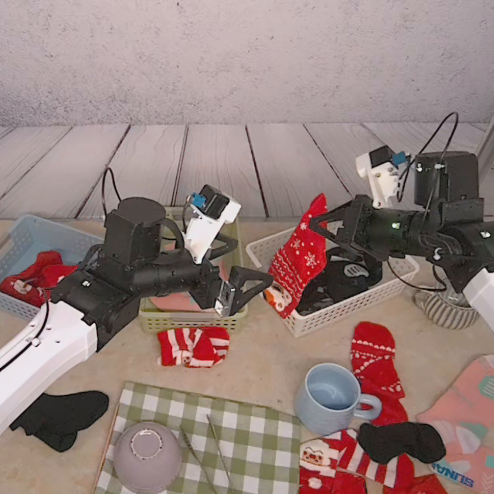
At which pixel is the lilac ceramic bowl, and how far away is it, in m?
(148, 454), 0.810 m
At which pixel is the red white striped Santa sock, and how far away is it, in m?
(383, 442), 0.876 m
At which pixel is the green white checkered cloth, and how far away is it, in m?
(238, 478), 0.850 m
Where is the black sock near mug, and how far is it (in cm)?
(424, 441), 85.8 cm
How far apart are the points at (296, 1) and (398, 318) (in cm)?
63.7
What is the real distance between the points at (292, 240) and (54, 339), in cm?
42.1
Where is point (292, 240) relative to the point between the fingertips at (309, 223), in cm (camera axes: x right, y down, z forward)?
-1.8, 2.3, 3.6
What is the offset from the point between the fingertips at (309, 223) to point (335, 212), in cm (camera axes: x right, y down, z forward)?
2.5, -1.4, -3.9
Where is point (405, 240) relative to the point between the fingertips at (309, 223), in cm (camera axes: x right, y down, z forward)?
8.5, 2.9, -12.6
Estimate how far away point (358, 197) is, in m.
0.664
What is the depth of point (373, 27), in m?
0.933
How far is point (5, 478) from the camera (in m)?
0.855
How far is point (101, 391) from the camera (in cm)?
94.6
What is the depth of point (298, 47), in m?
0.962
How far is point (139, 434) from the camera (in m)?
0.831
